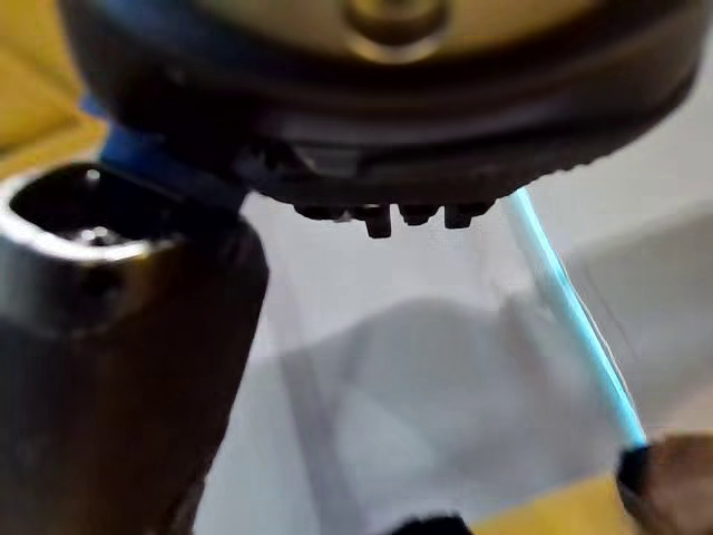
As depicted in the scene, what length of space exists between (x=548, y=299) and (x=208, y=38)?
0.81 meters

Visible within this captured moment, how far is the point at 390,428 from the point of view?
28.41 inches

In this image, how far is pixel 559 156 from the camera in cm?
6.4

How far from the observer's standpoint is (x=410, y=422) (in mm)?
721

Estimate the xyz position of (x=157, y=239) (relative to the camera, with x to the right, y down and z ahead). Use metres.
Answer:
(-0.037, -0.007, 0.061)

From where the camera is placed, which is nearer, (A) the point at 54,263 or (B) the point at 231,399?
(A) the point at 54,263

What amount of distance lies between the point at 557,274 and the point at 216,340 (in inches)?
31.65

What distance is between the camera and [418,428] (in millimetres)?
718

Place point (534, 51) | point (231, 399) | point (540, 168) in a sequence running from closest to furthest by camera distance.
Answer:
point (534, 51) → point (540, 168) → point (231, 399)

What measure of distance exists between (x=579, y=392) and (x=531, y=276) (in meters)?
0.26

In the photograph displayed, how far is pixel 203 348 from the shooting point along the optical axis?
6.9 centimetres

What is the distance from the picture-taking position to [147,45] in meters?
0.05

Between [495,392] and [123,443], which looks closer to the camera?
[123,443]

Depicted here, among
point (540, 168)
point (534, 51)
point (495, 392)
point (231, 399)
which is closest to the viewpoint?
point (534, 51)

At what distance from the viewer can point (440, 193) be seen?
77 millimetres

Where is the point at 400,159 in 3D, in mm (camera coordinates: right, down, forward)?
(7, -22, 65)

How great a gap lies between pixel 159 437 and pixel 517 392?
0.77m

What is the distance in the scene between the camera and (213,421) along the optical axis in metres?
0.09

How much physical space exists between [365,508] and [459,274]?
0.53 m

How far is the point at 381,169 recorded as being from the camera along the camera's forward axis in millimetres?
67

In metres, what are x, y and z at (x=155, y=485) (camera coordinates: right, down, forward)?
(-0.044, 0.044, 0.072)

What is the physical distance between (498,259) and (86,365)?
78.3cm

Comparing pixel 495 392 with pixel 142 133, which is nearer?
pixel 142 133
